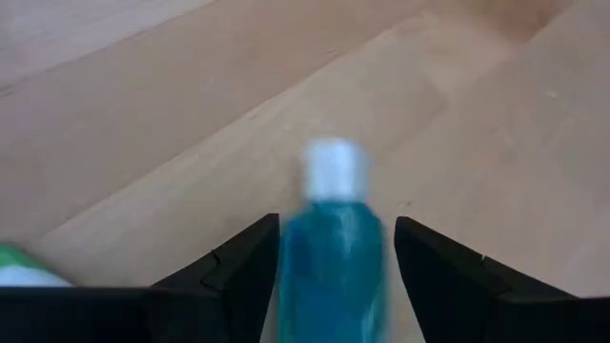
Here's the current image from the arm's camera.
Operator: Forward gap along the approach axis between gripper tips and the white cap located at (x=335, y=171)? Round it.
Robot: Estimated 1 cm.
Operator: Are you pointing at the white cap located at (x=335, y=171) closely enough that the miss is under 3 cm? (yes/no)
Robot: yes
